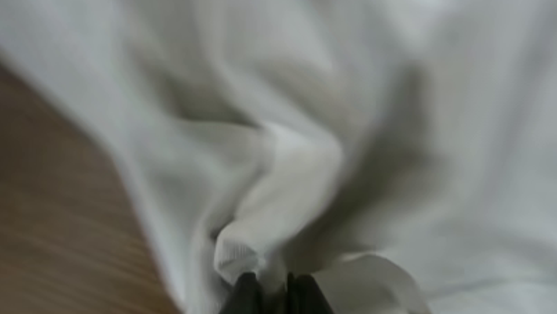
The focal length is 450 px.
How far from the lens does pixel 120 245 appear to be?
0.555 ft

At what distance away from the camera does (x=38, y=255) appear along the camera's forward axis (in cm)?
18.7

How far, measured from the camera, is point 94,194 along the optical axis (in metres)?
0.158

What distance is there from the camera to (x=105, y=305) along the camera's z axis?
19.5cm

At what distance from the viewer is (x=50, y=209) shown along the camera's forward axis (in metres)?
0.168

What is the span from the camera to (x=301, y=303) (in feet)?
0.256

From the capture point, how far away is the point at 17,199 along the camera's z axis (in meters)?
0.171

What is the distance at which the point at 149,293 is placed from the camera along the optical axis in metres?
0.180
